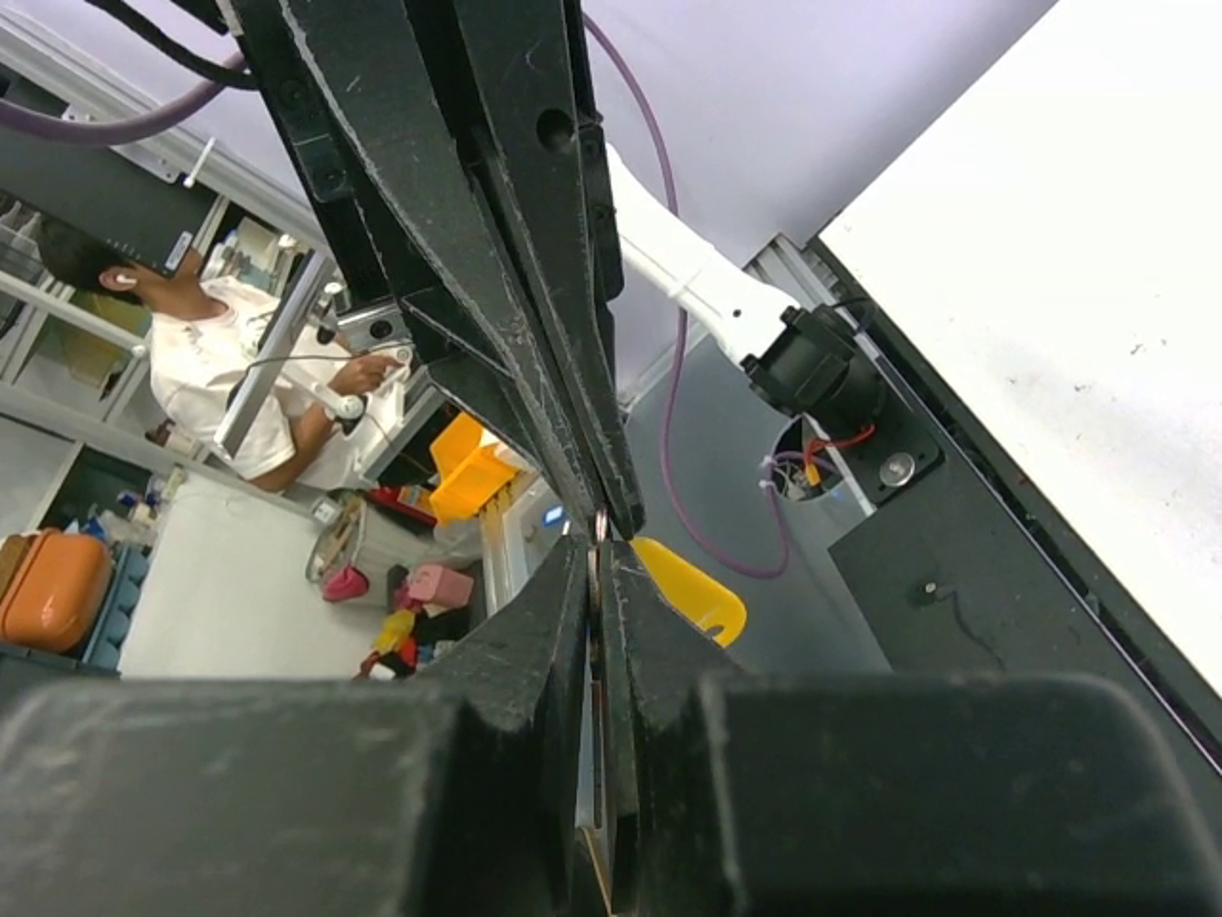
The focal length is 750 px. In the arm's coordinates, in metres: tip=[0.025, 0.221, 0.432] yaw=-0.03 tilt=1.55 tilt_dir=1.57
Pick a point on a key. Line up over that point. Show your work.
Key: at (604, 524)
Going straight down, the gripper lands: right of the image
Error right in the image ≈ 0.004 m
Error up in the image ≈ 0.004 m
Image right, in the arm's axes = (cos(yaw), sin(yaw)) = (cos(-0.03), sin(-0.03)) = (1.000, -0.030)
Image up, in the arm's axes = (-sin(yaw), cos(yaw)) = (0.030, 1.000)
Move = error right × image right + error up × image up = 0.004 × (1.000, -0.030) + 0.004 × (0.030, 1.000) = (0.004, 0.004) m
New position = tip + move = (0.025, 0.221) + (0.004, 0.004) = (0.029, 0.225) m
Length of the move = √(0.004² + 0.004²) = 0.006 m
Lined up before moving (within 0.02 m)? 0.006 < 0.02, so yes
